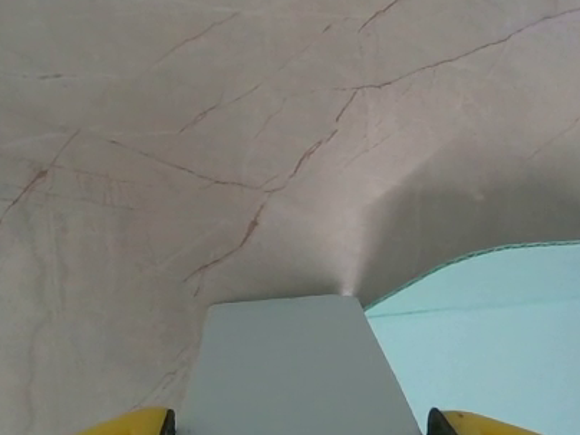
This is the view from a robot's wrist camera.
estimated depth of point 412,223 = 160 mm
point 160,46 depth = 139 mm
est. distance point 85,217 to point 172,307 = 33 mm
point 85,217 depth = 143 mm
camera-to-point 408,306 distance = 162 mm
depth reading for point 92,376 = 152 mm
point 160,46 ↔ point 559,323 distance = 142 mm
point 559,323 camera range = 172 mm
